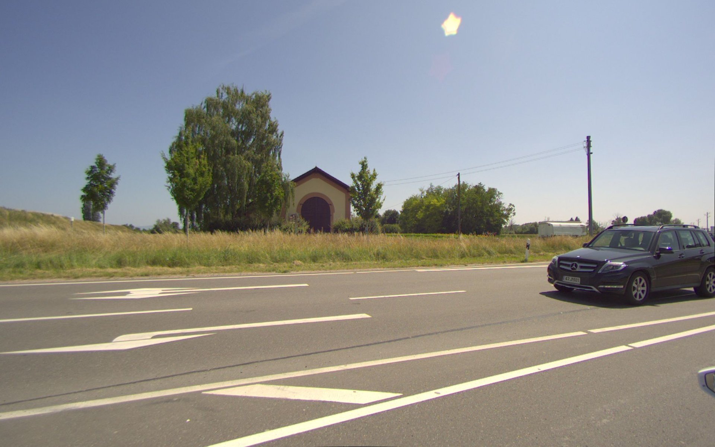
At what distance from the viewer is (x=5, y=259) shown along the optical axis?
11.9 m

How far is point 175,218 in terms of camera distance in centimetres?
3699

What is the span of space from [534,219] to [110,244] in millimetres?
43820

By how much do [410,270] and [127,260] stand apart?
9.78 m

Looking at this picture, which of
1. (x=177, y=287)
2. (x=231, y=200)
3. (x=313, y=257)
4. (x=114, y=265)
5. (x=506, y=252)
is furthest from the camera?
(x=231, y=200)

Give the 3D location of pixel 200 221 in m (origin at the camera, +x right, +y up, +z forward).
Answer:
(-17.87, 0.46, 41.01)

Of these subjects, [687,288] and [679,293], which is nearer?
[679,293]

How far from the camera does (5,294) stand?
7.14m

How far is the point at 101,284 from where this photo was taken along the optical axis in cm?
846

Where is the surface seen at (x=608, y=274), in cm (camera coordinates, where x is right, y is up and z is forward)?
(531, -99, 784)

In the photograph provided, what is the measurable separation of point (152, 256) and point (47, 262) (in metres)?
3.05

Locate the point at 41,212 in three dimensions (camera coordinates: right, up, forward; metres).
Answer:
(-60.51, 2.59, 69.71)

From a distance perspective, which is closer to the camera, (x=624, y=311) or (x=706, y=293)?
(x=624, y=311)

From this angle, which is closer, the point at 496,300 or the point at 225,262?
the point at 496,300

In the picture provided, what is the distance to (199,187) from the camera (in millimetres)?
17113

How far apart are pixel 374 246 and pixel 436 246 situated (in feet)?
12.1

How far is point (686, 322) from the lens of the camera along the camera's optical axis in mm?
6013

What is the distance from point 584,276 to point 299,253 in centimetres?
1041

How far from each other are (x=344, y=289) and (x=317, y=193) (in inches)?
1464

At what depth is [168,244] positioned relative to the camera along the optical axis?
14.2m

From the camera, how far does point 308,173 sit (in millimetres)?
44721

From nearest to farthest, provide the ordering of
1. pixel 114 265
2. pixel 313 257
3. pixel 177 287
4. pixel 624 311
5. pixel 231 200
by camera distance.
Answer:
1. pixel 624 311
2. pixel 177 287
3. pixel 114 265
4. pixel 313 257
5. pixel 231 200

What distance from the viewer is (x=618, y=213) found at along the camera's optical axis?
35.5 meters
